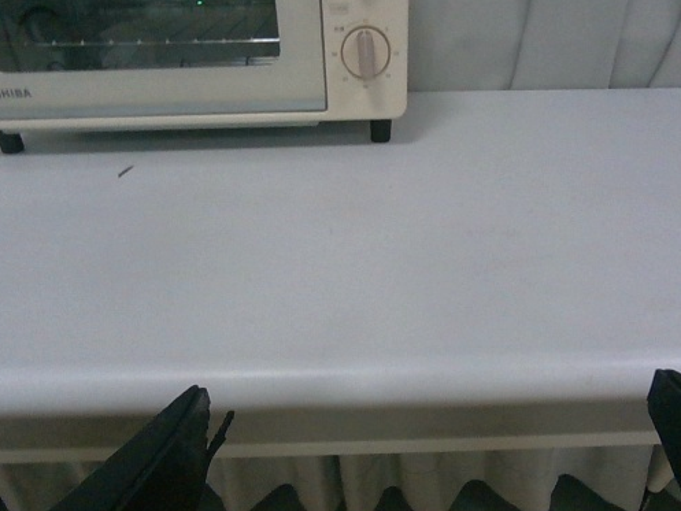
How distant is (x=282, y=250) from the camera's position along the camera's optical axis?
34.0 centimetres

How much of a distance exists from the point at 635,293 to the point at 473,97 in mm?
384

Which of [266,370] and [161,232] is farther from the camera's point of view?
[161,232]

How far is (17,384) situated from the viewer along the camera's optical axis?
249 millimetres

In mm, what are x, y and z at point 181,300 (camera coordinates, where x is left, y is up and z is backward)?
(85, -24, -296)

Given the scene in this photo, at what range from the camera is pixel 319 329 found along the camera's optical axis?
27.2 centimetres

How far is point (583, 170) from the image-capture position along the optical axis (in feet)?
1.445

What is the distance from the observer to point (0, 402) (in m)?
0.248

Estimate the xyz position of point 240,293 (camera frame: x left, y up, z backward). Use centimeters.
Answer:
(5.4, -2.1, -30.0)

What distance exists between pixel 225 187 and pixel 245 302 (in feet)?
0.506

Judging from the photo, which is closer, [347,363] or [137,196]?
[347,363]

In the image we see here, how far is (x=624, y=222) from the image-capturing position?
13.98 inches

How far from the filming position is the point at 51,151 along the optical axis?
49.9cm

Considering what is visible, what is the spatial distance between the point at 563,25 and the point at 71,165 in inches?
19.67

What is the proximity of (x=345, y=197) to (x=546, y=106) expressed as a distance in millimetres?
318

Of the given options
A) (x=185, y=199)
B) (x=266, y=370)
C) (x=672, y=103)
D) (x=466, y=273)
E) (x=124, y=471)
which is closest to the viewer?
(x=124, y=471)

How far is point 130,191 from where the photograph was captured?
16.66 inches
